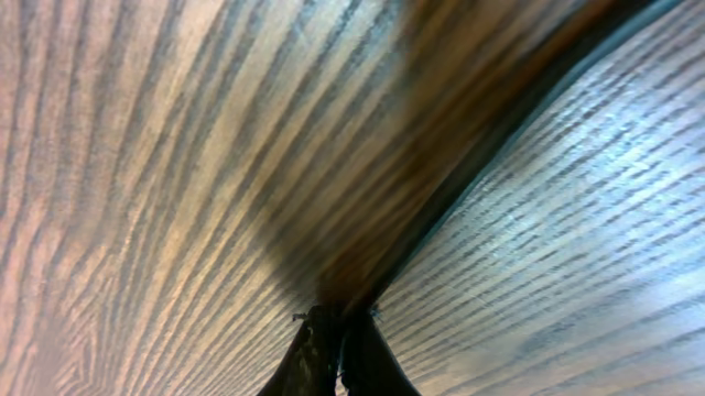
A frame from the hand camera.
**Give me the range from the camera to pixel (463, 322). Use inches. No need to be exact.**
Around 3 in

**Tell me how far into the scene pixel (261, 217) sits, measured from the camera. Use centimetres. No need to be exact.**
Around 8 cm

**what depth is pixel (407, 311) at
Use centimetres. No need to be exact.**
Around 9 cm

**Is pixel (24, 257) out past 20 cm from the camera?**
Nope

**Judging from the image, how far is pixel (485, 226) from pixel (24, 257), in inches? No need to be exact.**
Around 5 in

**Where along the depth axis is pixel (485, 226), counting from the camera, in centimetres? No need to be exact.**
Around 7 cm

